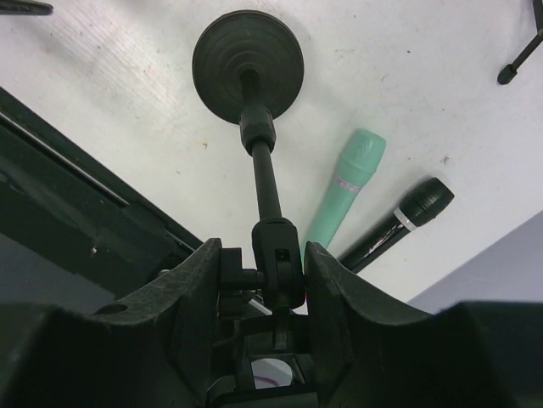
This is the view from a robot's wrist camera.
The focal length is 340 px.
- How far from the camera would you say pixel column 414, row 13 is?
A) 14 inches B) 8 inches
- A) 14 inches
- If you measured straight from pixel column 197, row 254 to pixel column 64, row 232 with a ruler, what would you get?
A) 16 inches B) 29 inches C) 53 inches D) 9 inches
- A) 16 inches
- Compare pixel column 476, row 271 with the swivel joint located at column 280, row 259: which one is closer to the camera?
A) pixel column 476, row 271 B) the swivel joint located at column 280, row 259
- B) the swivel joint located at column 280, row 259
